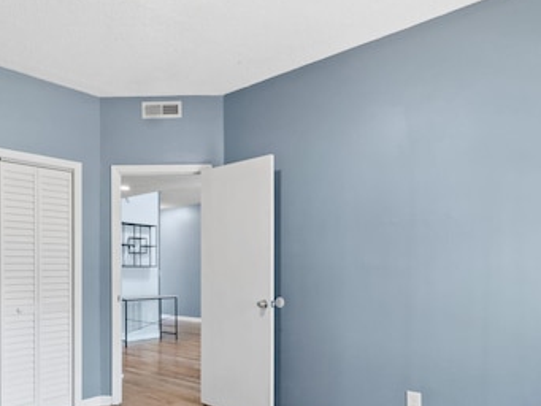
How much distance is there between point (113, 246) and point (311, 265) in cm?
165

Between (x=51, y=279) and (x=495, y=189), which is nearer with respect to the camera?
(x=495, y=189)

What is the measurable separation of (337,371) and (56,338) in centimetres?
214

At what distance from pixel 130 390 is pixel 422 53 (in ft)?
11.7

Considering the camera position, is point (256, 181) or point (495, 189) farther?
point (256, 181)

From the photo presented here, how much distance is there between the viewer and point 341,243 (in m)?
3.36

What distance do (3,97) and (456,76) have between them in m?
2.98

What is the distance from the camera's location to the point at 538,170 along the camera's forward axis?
2.68 meters

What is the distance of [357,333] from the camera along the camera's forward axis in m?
3.21

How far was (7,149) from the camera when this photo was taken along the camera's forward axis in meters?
3.26

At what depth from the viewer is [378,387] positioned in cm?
308

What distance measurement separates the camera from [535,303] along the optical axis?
2623mm

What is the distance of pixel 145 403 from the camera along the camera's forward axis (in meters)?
3.80

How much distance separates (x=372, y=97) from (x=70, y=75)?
2.17 m

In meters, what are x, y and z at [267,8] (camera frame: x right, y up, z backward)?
(-0.04, 1.07, -2.83)

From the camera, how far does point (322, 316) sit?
134 inches

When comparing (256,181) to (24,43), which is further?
(256,181)

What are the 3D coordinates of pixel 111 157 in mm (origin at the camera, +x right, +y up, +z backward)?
(-1343, 377, -3923)

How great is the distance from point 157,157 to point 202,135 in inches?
16.6

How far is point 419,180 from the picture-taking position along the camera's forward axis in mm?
3078

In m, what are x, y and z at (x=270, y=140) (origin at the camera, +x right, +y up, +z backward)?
(-0.02, 0.47, -3.83)
